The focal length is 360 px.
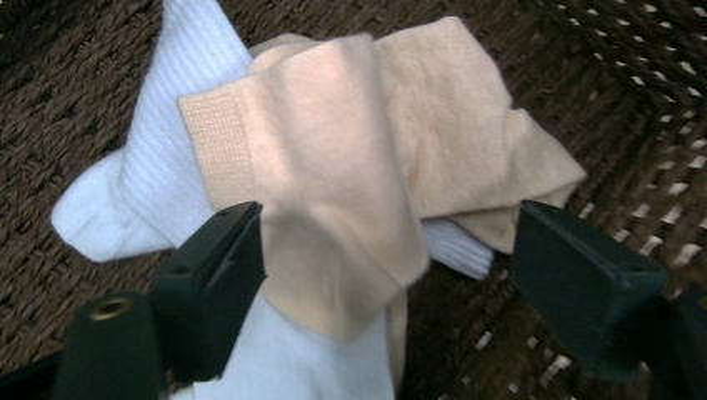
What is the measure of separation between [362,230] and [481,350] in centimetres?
9.4

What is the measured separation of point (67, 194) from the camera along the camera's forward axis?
0.466 feet

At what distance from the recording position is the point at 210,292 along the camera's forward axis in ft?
0.21

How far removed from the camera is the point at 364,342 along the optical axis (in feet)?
0.49

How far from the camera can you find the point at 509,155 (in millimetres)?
151

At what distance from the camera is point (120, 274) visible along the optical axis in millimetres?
154

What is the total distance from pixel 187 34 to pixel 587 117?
19.0 cm

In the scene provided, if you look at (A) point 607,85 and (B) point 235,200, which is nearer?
(B) point 235,200

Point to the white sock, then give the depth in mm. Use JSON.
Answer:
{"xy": [157, 182], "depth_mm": 130}

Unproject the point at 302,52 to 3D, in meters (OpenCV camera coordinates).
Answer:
(-0.015, -0.042, 0.104)

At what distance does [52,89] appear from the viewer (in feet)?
0.51

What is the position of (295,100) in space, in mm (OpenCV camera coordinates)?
(-17, -29, 107)

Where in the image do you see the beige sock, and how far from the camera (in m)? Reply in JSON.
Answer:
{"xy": [350, 182], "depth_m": 0.112}

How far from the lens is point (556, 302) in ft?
0.26

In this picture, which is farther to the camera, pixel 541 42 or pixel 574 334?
pixel 541 42

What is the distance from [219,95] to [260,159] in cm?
2.4

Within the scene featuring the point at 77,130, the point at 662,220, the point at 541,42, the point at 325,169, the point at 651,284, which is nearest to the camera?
the point at 651,284

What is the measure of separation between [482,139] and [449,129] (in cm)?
1.4

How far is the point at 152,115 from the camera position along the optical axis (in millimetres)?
128
